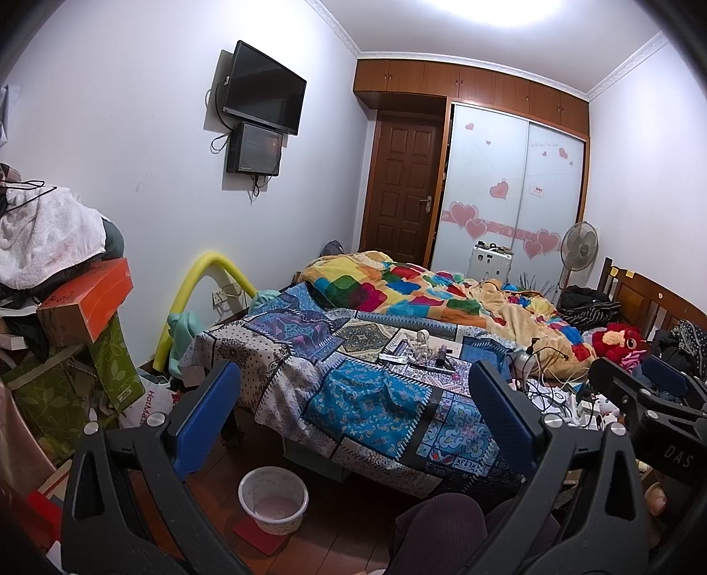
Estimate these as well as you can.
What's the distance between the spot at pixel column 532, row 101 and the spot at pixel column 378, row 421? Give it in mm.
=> Around 2647 millimeters
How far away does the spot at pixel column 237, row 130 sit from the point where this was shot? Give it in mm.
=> Around 1051 millimeters
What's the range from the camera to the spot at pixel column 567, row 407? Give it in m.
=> Around 0.589 meters
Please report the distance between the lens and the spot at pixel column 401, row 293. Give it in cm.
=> Around 111.8 centimeters
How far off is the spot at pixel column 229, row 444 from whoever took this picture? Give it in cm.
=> Around 75.9 centimeters
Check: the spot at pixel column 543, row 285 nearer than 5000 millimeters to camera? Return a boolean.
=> True
